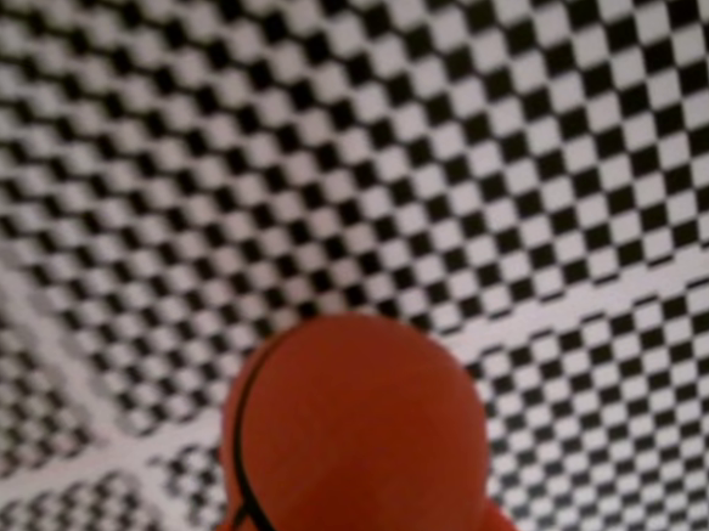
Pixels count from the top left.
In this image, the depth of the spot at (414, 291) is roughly 11.5 cm.
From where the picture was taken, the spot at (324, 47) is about 9.6 cm away.
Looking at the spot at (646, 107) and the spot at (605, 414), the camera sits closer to the spot at (646, 107).
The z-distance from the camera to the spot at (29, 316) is 11.6 cm.
